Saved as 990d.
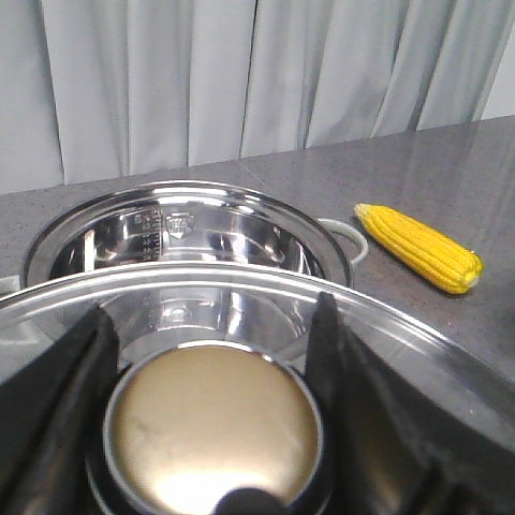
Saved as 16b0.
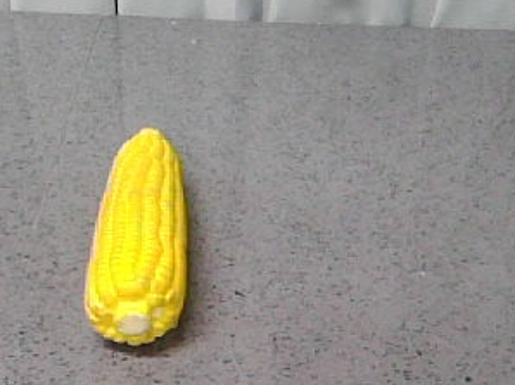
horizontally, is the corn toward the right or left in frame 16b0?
Left.

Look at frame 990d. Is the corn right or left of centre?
Right.

